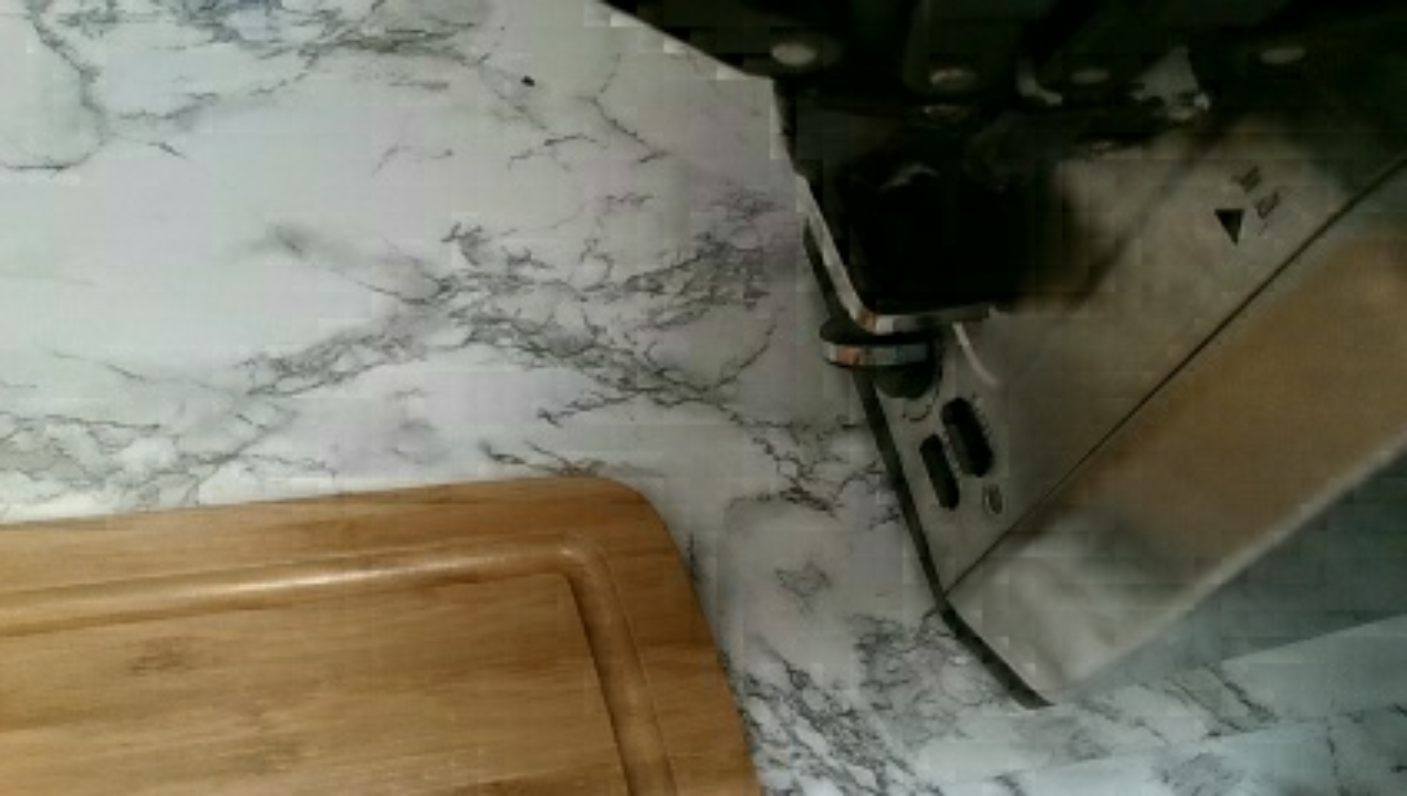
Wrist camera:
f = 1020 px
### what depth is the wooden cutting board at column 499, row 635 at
~217 millimetres

